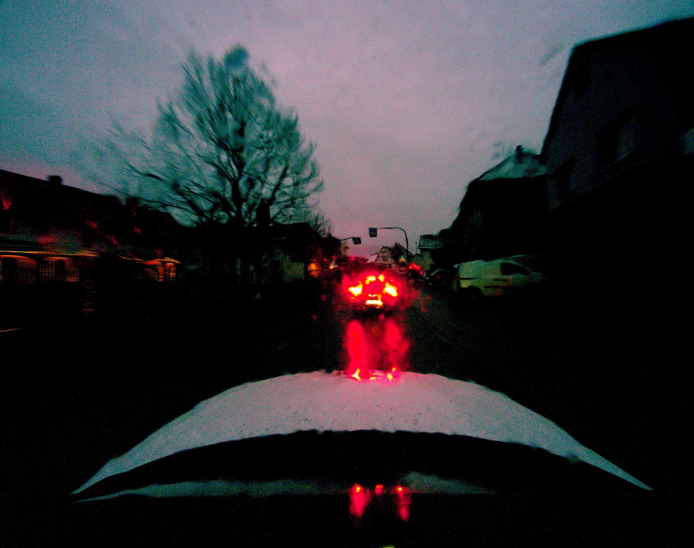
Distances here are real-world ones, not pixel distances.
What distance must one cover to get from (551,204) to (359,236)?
23.9 metres

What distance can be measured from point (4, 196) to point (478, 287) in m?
30.8

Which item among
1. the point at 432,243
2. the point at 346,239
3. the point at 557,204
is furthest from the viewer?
the point at 432,243

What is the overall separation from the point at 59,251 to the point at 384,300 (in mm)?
10024

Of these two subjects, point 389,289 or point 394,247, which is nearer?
point 389,289

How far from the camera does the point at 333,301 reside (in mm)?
36761

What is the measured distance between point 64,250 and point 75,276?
3.22 ft

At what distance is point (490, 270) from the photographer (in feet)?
36.2

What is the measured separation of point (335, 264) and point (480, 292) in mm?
26680

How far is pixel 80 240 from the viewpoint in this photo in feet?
70.1

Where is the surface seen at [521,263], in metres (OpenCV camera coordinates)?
(7.09, -0.35, 10.84)

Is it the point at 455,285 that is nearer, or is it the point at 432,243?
the point at 455,285

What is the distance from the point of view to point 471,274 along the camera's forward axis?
36.6ft

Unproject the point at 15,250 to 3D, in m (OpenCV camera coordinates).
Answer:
(-8.69, -0.57, 6.70)

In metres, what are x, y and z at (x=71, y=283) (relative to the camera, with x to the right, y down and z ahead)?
(-7.87, 0.31, 7.28)

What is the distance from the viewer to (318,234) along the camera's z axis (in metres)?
28.2

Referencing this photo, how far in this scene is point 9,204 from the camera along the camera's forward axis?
58.3 ft

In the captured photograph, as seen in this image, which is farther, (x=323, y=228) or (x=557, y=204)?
(x=323, y=228)

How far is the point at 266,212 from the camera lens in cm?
1230

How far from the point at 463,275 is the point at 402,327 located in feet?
17.8

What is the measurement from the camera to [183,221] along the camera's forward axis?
1095 cm

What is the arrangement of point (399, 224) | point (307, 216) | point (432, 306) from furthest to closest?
point (399, 224) → point (307, 216) → point (432, 306)

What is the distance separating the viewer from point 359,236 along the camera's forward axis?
34.7m
